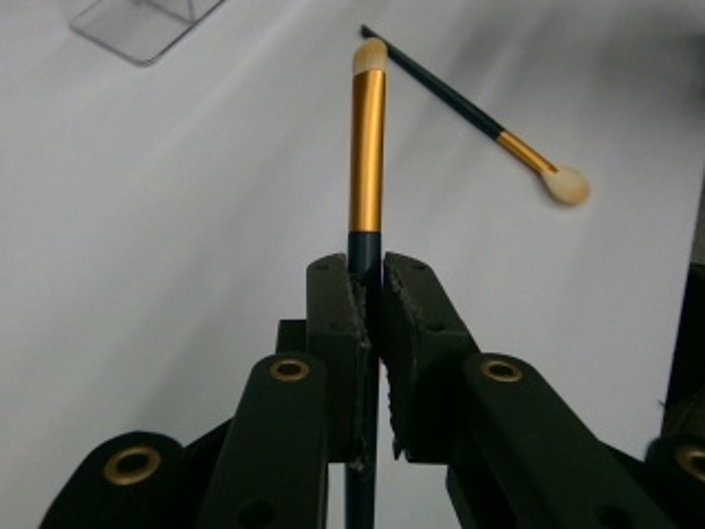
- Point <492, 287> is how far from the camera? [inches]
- Roughly 9.1 in from the viewpoint.
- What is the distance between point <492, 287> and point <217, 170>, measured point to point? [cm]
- About 14.6 cm.
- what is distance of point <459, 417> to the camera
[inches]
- Approximately 3.0 in.
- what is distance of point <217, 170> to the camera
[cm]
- Roughly 23.6 cm from the viewpoint.
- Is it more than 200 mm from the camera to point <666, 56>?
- yep
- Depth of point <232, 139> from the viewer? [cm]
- Somewhere near 24.5 cm.
